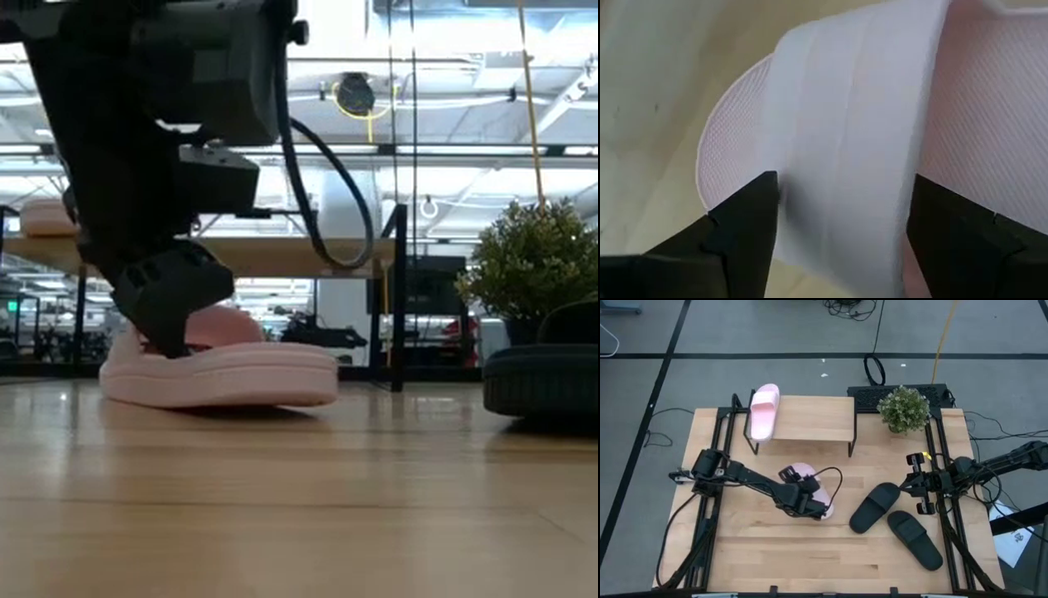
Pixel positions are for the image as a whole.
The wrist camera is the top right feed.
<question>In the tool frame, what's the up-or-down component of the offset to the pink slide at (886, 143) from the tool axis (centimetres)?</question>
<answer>up 2.1 centimeters</answer>
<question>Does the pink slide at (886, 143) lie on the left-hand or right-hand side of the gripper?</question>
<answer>right</answer>
